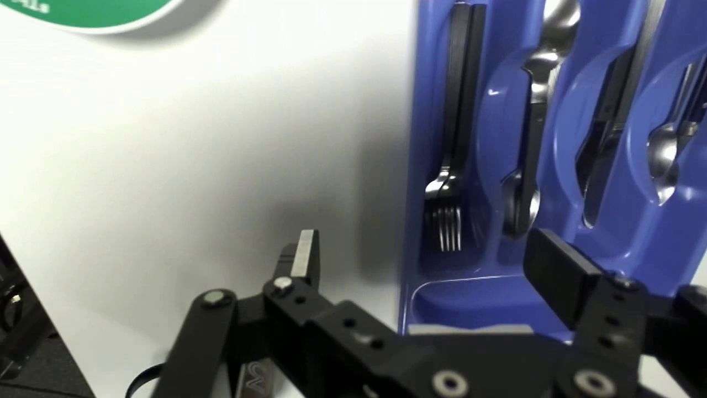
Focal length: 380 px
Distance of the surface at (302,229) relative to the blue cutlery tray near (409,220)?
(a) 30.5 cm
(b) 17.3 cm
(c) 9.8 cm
(c)
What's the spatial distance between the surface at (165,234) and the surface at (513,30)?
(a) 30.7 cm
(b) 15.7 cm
(a)
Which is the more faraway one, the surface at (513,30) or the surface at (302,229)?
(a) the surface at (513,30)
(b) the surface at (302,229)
(b)
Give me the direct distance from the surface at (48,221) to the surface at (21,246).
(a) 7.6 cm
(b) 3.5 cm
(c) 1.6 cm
(b)
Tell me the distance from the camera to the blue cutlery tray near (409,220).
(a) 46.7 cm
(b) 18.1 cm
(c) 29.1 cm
(c)
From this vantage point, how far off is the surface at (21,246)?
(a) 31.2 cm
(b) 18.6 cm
(a)
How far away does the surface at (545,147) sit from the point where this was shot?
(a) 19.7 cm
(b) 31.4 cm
(b)
